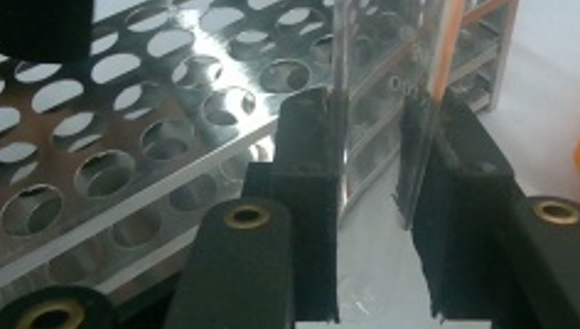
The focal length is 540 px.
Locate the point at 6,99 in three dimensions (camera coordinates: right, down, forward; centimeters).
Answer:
(-10.5, -2.4, 20.5)

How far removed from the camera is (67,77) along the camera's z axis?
0.21 metres

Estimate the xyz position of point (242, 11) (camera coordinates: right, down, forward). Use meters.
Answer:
(-0.020, -0.065, 0.224)

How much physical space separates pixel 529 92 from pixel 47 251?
235 mm

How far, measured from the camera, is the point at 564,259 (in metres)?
0.06

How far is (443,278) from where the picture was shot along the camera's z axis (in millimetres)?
81

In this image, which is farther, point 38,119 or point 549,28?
point 549,28

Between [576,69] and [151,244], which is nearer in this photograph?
[151,244]

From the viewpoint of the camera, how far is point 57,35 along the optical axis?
0.09 meters

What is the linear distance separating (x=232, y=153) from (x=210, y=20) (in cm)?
7.2

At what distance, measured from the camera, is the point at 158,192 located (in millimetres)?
172

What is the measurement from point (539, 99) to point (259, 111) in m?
0.16

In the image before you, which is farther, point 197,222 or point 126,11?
point 126,11

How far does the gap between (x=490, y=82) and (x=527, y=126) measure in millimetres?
29

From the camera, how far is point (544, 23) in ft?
1.01

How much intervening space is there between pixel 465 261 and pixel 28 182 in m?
0.15

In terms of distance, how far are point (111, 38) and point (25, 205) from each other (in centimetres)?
8.4

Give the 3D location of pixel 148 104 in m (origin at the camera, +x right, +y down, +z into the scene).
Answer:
(-0.050, -0.022, 0.194)

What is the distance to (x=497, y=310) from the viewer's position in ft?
0.26

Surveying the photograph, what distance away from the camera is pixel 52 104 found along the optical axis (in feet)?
0.66

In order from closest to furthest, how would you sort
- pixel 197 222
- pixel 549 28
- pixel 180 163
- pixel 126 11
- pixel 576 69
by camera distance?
pixel 180 163
pixel 197 222
pixel 126 11
pixel 576 69
pixel 549 28

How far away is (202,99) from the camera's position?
19.2 centimetres

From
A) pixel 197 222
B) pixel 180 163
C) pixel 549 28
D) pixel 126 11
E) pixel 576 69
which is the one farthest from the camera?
pixel 549 28
